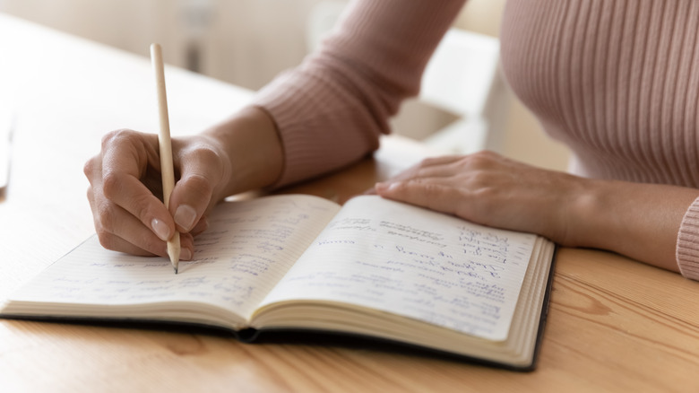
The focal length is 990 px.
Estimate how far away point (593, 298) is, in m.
0.637
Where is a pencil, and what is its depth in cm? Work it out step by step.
Pixel: (165, 146)
Edges: (156, 44), (176, 274)
Apparent size = sqrt((176 - 156)^2 + (274 - 44)^2) = 231 px
Real size: about 15.5 cm
Distance from the camera = focal length * real size / apparent size = 990 * 15.5 / 231 = 66.4 cm
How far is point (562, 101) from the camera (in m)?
0.823
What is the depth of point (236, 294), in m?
0.592
